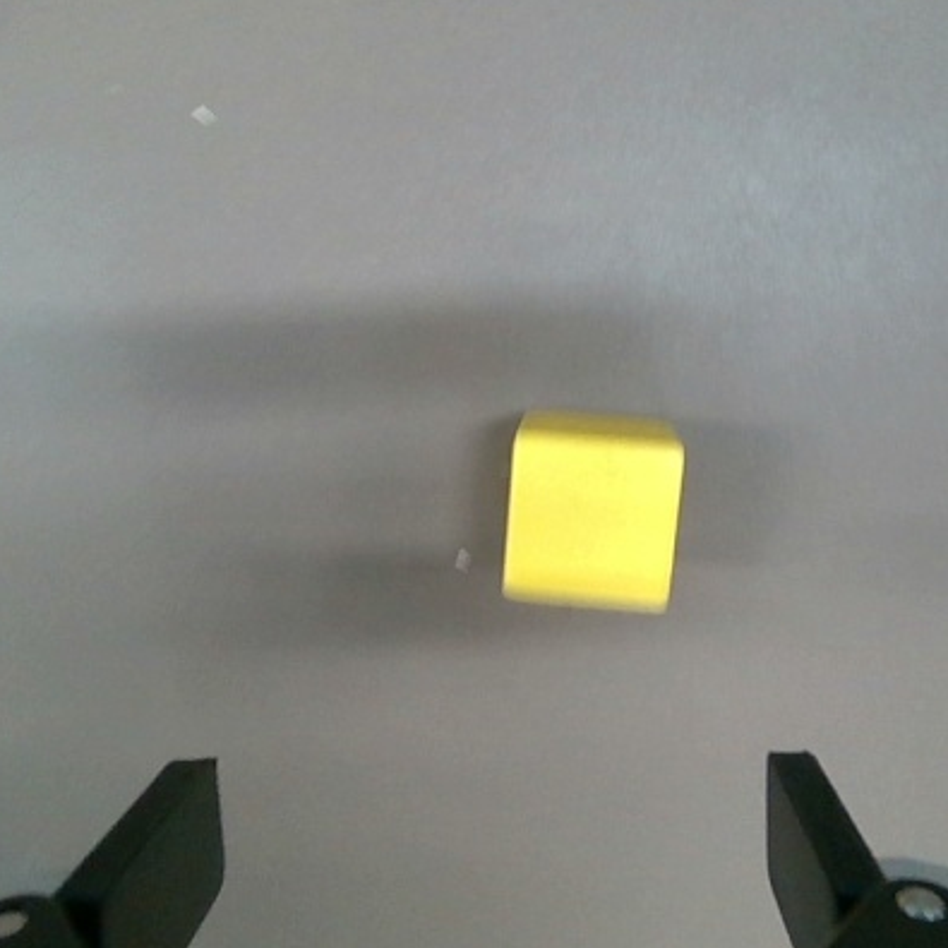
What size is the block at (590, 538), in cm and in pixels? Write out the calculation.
Real size ≈ 6.1 cm
Opposite edges: (584, 606), (602, 415)
Apparent size = √((602 − 584)² + (606 − 415)²) = 192 px
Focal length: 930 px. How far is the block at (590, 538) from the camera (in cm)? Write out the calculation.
Depth = focal length × real size ÷ apparent size = 930 × 6.1 ÷ 192 = 29.5 cm
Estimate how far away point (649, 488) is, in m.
0.28
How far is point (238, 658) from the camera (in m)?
0.34
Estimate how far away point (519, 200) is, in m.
0.31
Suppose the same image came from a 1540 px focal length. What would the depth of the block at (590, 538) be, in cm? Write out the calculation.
Depth = focal length × real size ÷ apparent size = 1540 × 6.1 ÷ 192 = 48.9 cm
